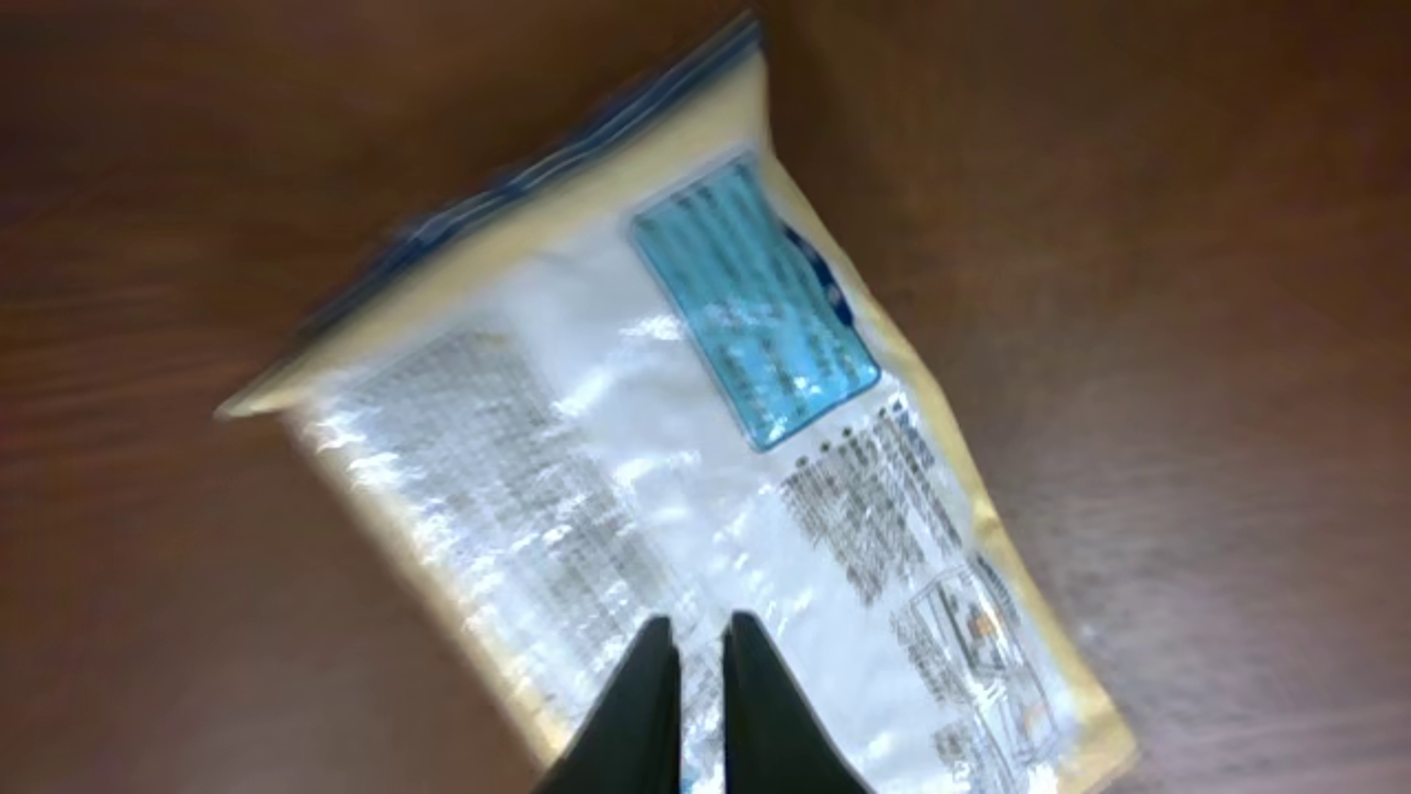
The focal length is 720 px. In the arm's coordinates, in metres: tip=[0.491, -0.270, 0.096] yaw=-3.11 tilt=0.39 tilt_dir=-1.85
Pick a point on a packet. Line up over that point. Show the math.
Packet: at (660, 442)
Going straight down, the gripper lands at: (665, 511)
Offset right in the image ~ 0.000 m
Offset up in the image ~ 0.017 m
Image right, in the arm's axes = (cos(yaw), sin(yaw)) = (cos(-3.11), sin(-3.11)) = (-1.000, -0.032)
Image up, in the arm's axes = (-sin(yaw), cos(yaw)) = (0.032, -1.000)
Move = offset right * image right + offset up * image up = 0.000 * (-1.000, -0.032) + 0.017 * (0.032, -1.000) = (0.001, -0.017) m
Goal = tip + move = (0.491, -0.270) + (0.001, -0.017) = (0.492, -0.287) m
Length of the move = sqrt(0.001**2 + (-0.017)**2) = 0.017 m
Lined up to begin with (within 0.02 m)? 0.017 < 0.02, so yes
